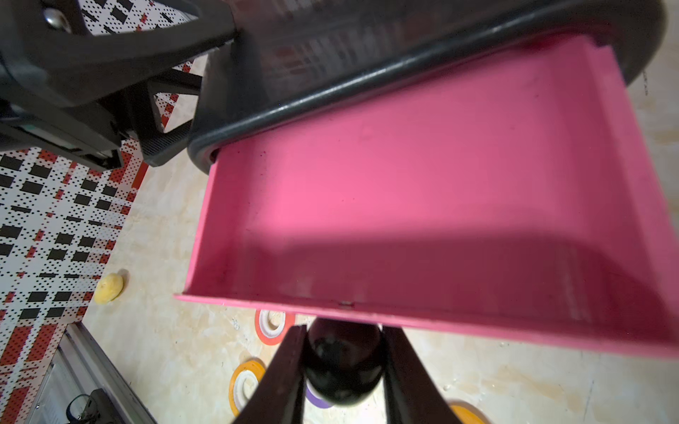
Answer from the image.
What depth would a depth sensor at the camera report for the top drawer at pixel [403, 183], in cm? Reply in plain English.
The distance between the lens and the top drawer at pixel [403, 183] is 10.9 cm.
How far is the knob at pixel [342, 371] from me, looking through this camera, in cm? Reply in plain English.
Looking through the camera, the knob at pixel [342, 371] is about 7.3 cm away.
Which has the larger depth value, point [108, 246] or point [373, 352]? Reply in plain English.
Between point [108, 246] and point [373, 352], the more distant from the lens is point [108, 246].
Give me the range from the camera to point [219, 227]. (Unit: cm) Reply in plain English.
Point [219, 227] has a depth from the camera of 12.8 cm.
